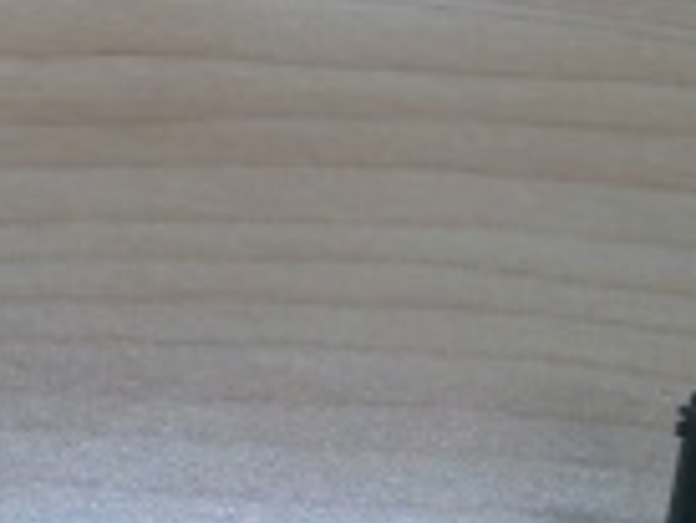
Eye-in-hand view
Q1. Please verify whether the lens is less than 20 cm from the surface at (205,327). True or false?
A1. true

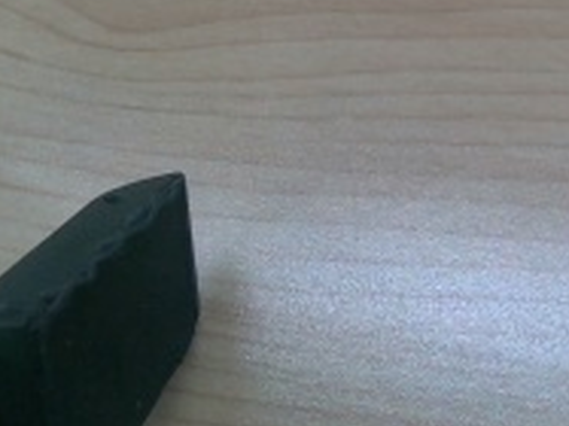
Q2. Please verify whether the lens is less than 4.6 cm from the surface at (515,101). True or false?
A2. false

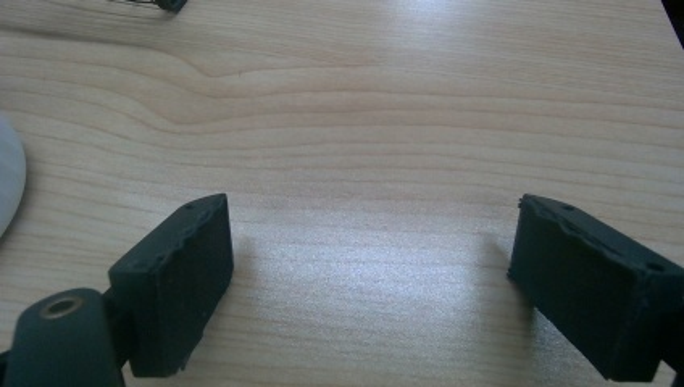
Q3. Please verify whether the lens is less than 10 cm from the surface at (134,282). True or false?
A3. true

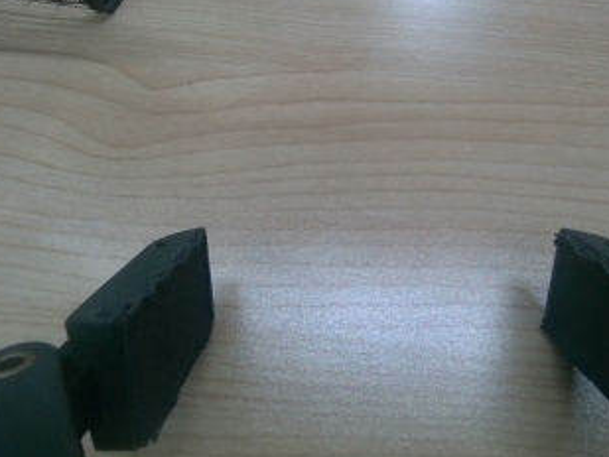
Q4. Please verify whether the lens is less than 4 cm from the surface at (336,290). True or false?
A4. false

